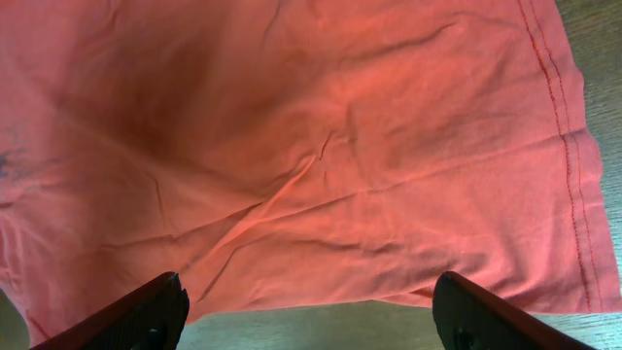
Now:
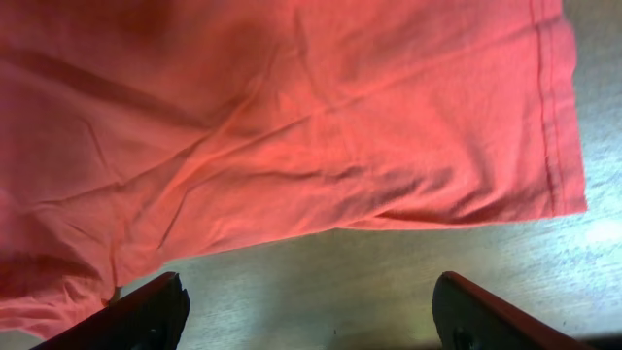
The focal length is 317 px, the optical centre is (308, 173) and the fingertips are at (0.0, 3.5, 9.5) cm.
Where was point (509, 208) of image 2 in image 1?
[543, 299]
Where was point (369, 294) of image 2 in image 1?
out of view
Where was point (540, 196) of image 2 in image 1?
[575, 291]
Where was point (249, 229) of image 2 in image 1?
[288, 292]
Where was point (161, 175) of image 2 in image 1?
[212, 233]
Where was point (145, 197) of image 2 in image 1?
[195, 252]
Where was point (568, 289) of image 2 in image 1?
out of view
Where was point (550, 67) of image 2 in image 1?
[578, 172]
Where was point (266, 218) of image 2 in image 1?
[305, 283]
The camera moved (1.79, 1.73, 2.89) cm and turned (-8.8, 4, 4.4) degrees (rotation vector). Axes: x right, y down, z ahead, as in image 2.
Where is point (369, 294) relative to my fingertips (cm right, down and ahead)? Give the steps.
Same point in image 1: out of view, so can't triangulate
Depth ≈ 26.2 cm
Right of the camera = (x - centre x) · depth / focal length = (369 - 308) · 26.2 / 317 = 5.0 cm
Down from the camera = (y - centre y) · depth / focal length = (294 - 173) · 26.2 / 317 = 10.0 cm
From the fingertips = (right, down, depth) - fingertips = (5.0, 10.0, 26.2) - (0.0, 3.5, 9.5) = (5.0, 6.5, 16.7) cm
Is that point where the fingertips would close? no
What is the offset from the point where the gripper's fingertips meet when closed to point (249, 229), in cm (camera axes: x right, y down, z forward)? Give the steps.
Same point in image 1: (288, 292)
Lens distortion: small
Corrected for the turn = (288, 292) rotated by (8.8, -4, -4.4) degrees = (274, 242)
Parallax in x = 274 - 249 = 25 px
Pixels from centre = 274 - 308 = -34 px
Depth = (focal length · move right - pixels from centre · move ahead) / parallax = (317 · 1.79 - (-34) · 2.89) / 25 = (567.43 - (-98.26)) / 25 = 665.69 / 25 = 26.6 cm
Right of the camera = (x - centre x) · depth / focal length = (249 - 308) · 26.6 / 317 = -5.0 cm
Down from the camera = (y - centre y) · depth / focal length = (229 - 173) · 26.6 / 317 = 4.7 cm
From the fingertips = (right, down, depth) - fingertips = (-5.0, 4.7, 26.6) - (0.0, 3.5, 9.5) = (-5.0, 1.2, 17.1) cm
Is that point where the fingertips would close? no
